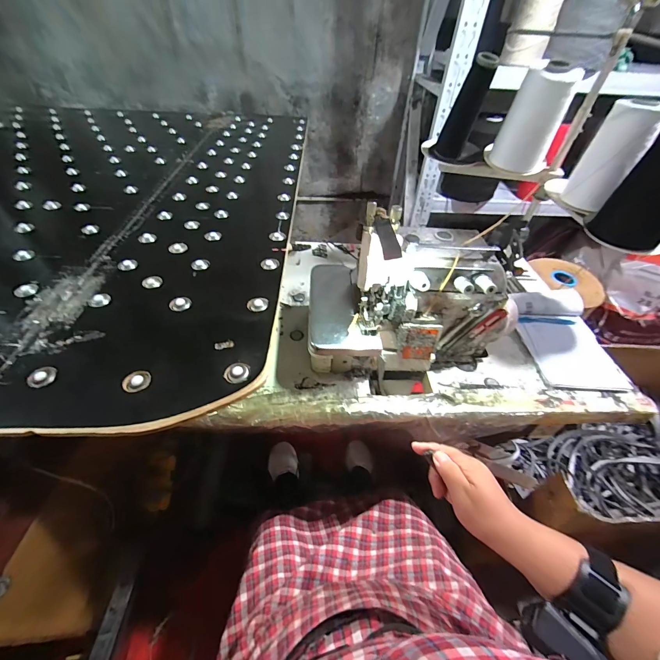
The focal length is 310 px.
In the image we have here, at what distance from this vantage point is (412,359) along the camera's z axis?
1.813ft

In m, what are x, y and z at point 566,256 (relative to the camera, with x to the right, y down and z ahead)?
(1.252, -0.388, 1.651)

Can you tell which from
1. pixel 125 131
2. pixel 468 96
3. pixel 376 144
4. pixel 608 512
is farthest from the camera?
pixel 376 144

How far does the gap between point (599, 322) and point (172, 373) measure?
2033mm

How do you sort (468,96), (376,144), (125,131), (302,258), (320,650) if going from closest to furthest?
1. (320,650)
2. (468,96)
3. (302,258)
4. (125,131)
5. (376,144)

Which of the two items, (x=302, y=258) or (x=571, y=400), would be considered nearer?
(x=571, y=400)

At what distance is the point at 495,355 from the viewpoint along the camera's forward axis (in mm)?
603

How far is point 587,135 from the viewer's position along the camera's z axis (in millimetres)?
582

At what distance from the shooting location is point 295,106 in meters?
1.503

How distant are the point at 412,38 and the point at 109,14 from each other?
121.3cm

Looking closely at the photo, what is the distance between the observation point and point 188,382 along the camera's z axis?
1.339 ft

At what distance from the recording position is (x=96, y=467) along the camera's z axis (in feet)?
2.527

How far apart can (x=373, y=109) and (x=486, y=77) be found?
115.0 centimetres

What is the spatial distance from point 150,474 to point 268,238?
72.6 centimetres

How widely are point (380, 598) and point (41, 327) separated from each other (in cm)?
59.4

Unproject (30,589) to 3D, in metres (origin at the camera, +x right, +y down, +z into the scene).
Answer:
(-0.559, 0.485, 0.581)

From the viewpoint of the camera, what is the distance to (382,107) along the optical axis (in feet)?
4.940

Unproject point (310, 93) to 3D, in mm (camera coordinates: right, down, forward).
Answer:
(-93, -1110, 1464)

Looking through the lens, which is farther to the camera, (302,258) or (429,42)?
(429,42)

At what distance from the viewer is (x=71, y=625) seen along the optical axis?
26.90 inches

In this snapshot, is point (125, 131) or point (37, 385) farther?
point (125, 131)

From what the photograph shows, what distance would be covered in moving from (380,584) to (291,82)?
1809 millimetres

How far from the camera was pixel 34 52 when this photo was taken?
1.293m
